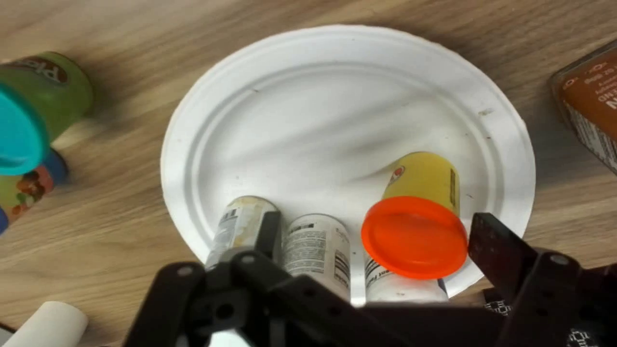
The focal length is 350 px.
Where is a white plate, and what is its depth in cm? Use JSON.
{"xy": [333, 98], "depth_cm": 19.0}
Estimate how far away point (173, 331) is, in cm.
8.4
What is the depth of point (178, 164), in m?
0.208
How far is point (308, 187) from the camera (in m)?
0.229
